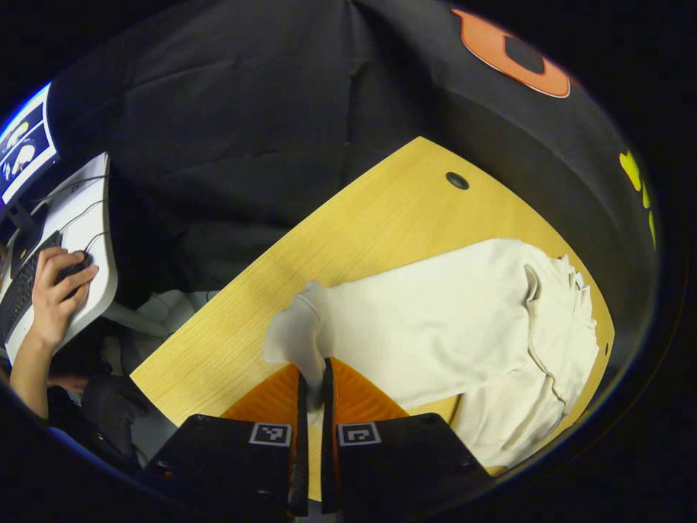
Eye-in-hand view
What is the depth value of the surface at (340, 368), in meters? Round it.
About 0.12 m.
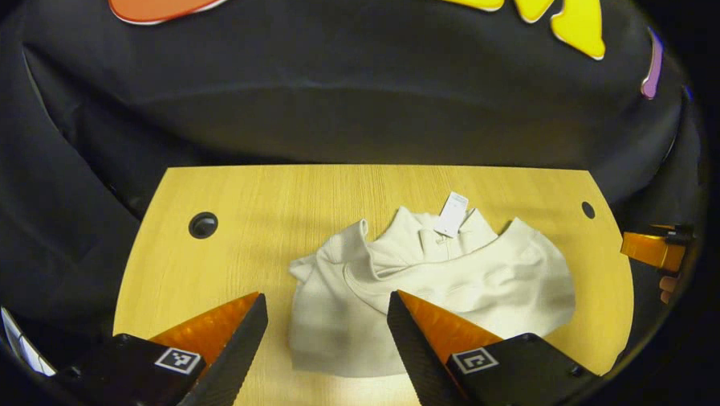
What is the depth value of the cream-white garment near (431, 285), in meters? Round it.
About 0.34 m.
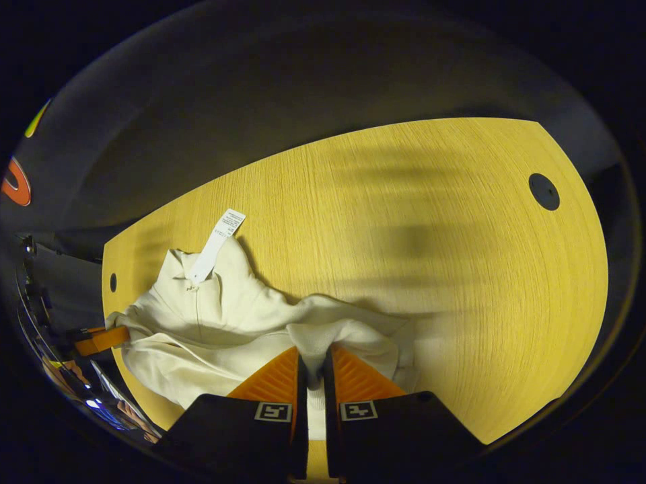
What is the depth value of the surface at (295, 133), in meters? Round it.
About 0.25 m.
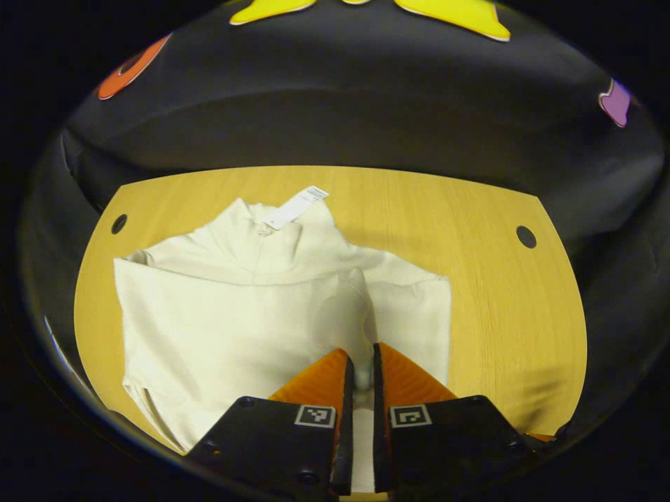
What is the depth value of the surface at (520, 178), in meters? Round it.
About 0.30 m.
